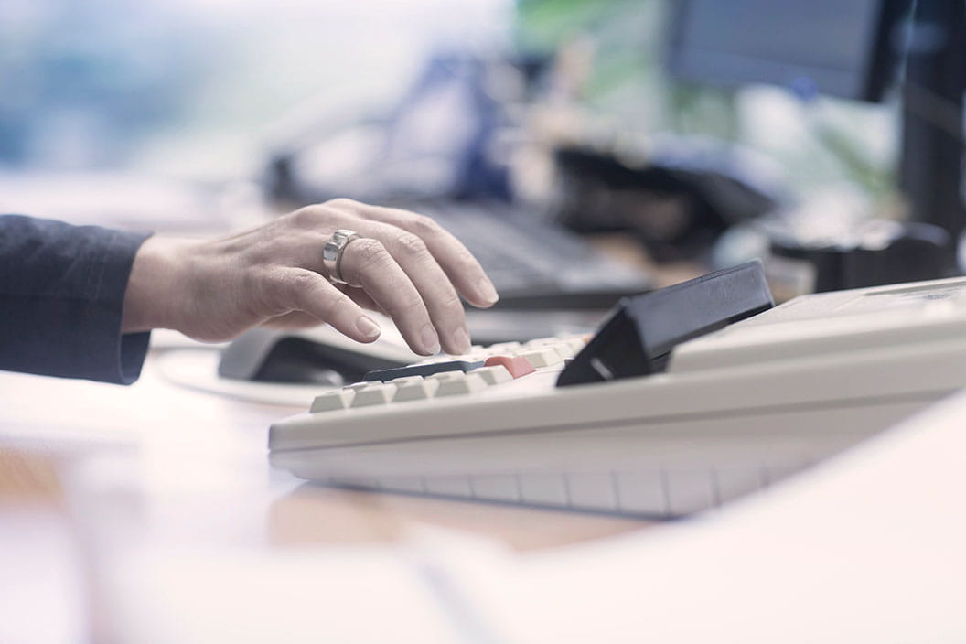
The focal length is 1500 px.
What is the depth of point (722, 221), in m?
1.542
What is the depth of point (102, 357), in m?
0.901
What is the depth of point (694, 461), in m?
0.639
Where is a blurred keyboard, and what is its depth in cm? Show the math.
Location: (536, 258)
Edges: (409, 204), (644, 291)
Apparent size = sqrt((644 - 409)^2 + (291 - 204)^2) = 251 px
True size: about 22.0 cm
Depth = focal length * true size / apparent size = 1500 * 22.0 / 251 = 131.5 cm
